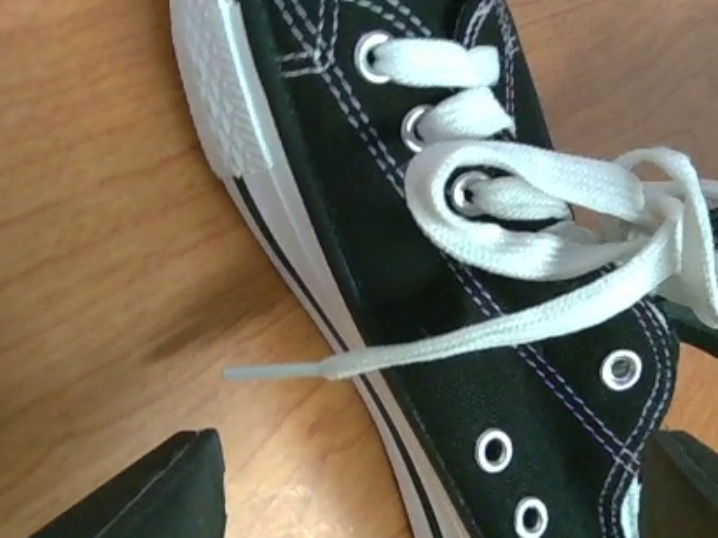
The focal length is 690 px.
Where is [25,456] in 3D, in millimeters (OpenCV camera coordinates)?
(-56, 32, 124)

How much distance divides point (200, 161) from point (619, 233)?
89mm

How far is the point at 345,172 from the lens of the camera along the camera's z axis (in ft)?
0.43

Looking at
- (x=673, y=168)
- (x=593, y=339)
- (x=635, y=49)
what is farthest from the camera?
(x=635, y=49)

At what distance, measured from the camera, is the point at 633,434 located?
149mm

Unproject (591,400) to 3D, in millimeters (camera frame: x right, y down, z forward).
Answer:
(52, 29, 149)

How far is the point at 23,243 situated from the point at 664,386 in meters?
0.13

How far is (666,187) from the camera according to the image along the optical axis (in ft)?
0.42

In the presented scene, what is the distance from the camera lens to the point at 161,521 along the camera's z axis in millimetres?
78

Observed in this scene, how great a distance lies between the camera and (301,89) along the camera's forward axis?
0.420ft

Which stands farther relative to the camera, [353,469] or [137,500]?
[353,469]

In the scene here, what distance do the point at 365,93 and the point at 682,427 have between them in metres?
0.19

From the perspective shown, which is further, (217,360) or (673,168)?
(217,360)

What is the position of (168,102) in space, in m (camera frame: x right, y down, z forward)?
(-0.040, -0.035, 0.146)

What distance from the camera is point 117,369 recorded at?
134mm

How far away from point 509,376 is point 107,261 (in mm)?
84

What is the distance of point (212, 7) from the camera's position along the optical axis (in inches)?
5.05

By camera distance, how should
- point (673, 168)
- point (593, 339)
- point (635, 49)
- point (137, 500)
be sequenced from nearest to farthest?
point (137, 500) → point (673, 168) → point (593, 339) → point (635, 49)

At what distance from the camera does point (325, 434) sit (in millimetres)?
158

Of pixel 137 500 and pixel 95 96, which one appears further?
pixel 95 96

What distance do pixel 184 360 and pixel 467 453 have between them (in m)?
0.06

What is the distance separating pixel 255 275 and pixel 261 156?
3.1 cm

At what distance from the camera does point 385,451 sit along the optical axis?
166mm
